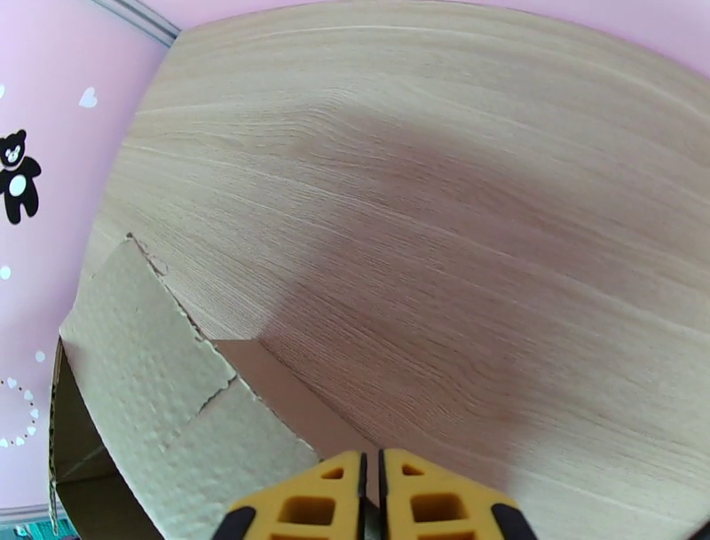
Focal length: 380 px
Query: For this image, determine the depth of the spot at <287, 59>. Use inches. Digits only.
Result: 12.3
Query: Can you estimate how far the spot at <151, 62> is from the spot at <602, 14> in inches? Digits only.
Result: 24.7
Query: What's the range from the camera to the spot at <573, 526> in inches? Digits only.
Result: 6.7
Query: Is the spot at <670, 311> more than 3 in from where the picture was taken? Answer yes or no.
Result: yes
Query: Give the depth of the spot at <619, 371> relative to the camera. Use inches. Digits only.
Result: 7.0
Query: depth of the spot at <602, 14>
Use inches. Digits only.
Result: 7.1
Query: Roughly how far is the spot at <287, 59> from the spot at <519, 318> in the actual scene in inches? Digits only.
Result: 12.2
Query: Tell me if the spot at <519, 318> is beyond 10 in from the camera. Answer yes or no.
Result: no
